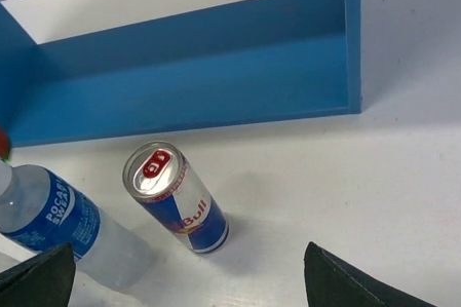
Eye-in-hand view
- Compared to 3.4 centimetres, is the can seen at <159, 178> wider?
- yes
- How far does the can seen at <159, 178> lie from the point of view of this shot? Use cm.
- 31.1 centimetres
